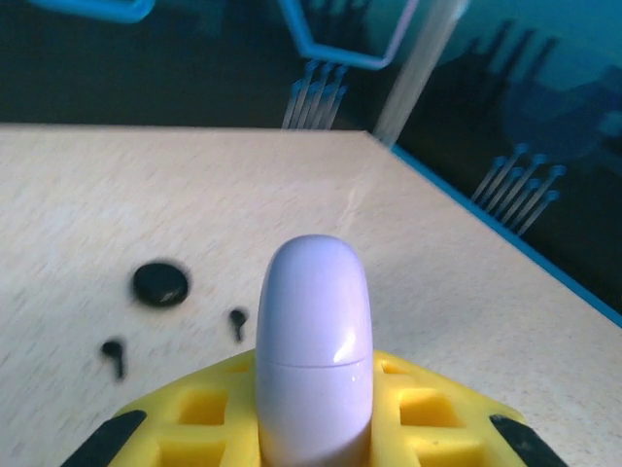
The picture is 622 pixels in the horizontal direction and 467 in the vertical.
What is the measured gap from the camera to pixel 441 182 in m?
0.801

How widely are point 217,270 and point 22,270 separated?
160 mm

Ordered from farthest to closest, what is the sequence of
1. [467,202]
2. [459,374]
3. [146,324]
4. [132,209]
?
[467,202] → [132,209] → [459,374] → [146,324]

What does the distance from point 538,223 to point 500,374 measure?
15.30 inches

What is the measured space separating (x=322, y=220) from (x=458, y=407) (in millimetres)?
453

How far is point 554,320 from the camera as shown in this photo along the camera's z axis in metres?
0.512

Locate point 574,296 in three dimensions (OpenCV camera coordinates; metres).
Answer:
(0.413, 0.099, 0.586)

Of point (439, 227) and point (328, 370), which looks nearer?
point (328, 370)

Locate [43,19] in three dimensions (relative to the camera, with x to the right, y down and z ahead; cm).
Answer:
(-29.1, -23.2, 40.8)

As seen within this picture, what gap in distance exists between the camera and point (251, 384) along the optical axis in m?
0.071

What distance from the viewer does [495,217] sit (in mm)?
736

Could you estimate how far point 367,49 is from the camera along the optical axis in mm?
707

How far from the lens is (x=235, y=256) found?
1.327ft

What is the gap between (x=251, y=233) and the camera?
44.2 centimetres

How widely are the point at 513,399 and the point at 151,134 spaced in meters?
0.555

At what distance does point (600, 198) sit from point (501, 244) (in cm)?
16.4

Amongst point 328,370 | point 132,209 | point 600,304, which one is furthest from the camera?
point 600,304

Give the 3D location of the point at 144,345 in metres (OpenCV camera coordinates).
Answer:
(-0.129, 0.087, 0.291)

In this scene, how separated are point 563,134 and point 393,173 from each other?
28.7cm

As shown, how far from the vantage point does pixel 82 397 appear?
0.248m

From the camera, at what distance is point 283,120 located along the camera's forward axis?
696 mm

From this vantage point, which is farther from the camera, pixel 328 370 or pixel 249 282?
pixel 249 282

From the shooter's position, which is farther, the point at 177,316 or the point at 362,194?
the point at 362,194
